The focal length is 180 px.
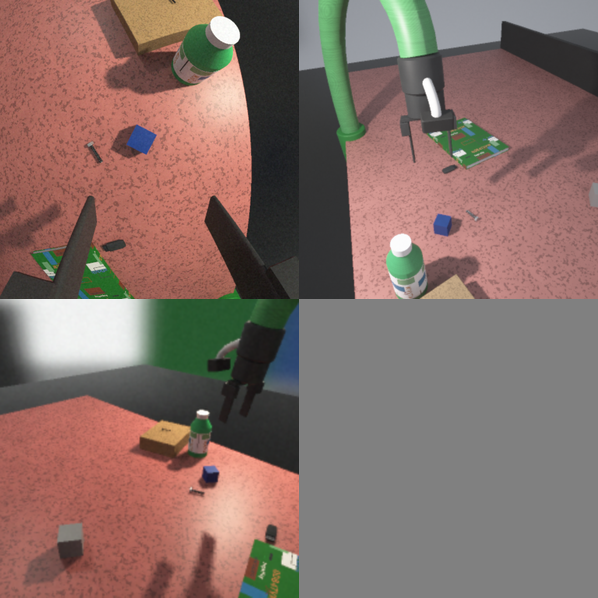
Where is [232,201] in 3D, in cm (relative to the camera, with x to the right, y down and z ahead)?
(14.6, 9.1, 27.6)

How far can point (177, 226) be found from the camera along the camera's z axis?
0.275 m

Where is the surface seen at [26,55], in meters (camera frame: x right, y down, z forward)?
(-0.208, -0.162, 0.218)

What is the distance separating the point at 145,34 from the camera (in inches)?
7.60

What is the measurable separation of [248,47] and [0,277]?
191.3cm

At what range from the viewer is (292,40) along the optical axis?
3.616 ft

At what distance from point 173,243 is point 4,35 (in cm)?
51.5

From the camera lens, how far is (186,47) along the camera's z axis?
156 mm

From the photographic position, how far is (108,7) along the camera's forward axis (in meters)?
0.217

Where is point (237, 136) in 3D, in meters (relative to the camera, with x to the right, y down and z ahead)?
(0.144, -0.022, 0.261)

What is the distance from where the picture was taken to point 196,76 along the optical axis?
196 mm

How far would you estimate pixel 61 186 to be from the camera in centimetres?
25.3

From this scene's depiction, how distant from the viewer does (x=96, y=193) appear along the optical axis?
0.847 ft

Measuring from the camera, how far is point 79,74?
232mm

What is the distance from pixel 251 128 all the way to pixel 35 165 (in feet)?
4.468

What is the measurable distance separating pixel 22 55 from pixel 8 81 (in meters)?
0.051

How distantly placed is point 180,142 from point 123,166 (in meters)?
0.092
